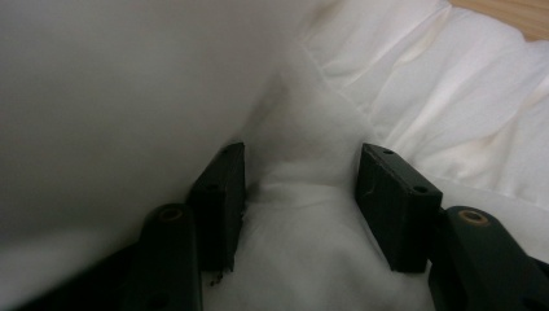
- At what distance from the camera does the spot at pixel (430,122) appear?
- 0.163m.
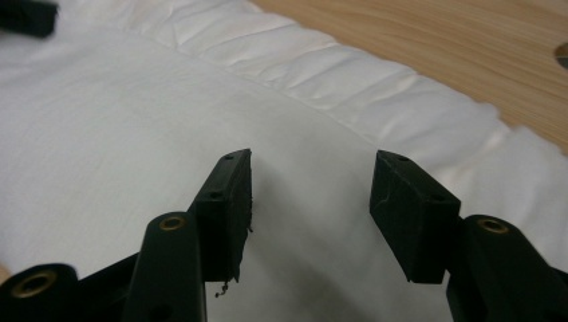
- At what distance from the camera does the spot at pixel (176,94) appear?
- 0.227m.
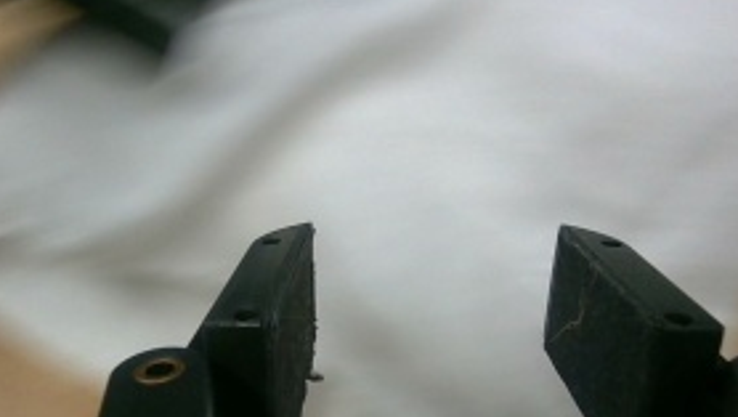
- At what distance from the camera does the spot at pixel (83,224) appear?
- 0.245m.
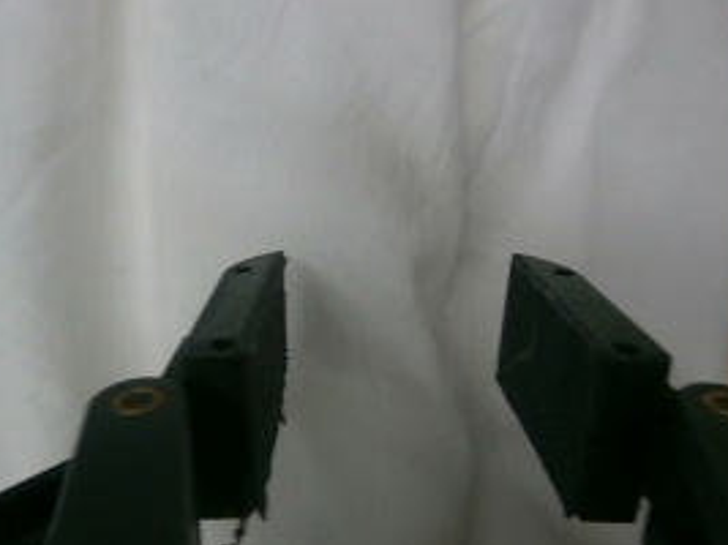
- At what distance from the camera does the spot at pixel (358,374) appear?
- 0.124m.
